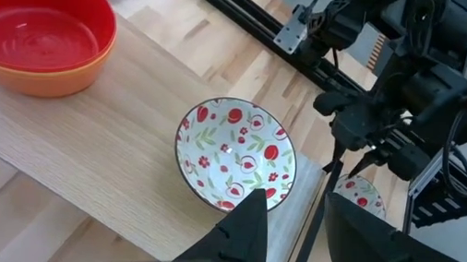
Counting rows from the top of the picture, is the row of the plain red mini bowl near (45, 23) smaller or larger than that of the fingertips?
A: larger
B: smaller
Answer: B
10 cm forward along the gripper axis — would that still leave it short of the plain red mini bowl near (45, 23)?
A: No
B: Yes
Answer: B
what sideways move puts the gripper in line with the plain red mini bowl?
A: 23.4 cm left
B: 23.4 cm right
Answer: A
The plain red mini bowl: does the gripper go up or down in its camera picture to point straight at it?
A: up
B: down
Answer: A
